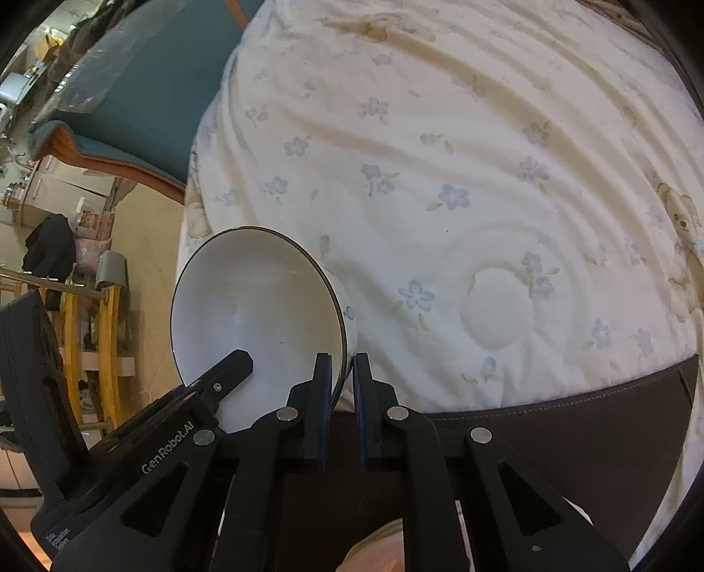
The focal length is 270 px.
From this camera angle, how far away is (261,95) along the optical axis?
23.6 cm

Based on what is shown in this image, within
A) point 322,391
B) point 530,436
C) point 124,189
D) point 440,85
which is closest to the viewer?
point 322,391

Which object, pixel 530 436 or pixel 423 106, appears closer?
pixel 530 436

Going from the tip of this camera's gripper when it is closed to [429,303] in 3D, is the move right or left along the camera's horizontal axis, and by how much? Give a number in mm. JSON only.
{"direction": "right", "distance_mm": 56}

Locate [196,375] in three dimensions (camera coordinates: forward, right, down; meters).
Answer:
(0.138, -0.086, 0.048)

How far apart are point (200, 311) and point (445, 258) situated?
159 mm

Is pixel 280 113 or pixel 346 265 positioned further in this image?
pixel 280 113

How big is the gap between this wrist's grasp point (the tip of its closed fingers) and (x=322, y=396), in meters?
0.036

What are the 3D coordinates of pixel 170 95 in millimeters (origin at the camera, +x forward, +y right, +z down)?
(212, -206, -238)

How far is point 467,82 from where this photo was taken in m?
0.167

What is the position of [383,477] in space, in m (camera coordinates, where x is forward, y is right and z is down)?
(0.160, 0.030, 0.132)

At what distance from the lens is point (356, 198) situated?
196mm

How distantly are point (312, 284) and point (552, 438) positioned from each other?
194mm

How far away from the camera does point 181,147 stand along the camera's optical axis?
0.245 meters

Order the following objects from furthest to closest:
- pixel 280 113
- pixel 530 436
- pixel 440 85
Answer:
pixel 280 113
pixel 440 85
pixel 530 436

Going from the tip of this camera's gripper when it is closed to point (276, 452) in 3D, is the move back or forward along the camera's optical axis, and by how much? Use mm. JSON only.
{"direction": "back", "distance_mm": 67}

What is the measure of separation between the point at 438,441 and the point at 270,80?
0.354 meters

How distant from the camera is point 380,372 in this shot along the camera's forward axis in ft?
0.568

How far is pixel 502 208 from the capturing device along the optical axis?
159mm

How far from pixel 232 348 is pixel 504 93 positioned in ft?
0.970

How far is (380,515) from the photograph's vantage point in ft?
0.503

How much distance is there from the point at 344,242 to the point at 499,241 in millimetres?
110

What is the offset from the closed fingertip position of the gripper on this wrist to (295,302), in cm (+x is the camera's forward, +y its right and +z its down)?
(2.9, -2.8, -3.0)

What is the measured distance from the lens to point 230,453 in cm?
6.3

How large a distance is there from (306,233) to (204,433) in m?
0.164

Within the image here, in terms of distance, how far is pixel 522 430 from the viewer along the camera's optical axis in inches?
5.25
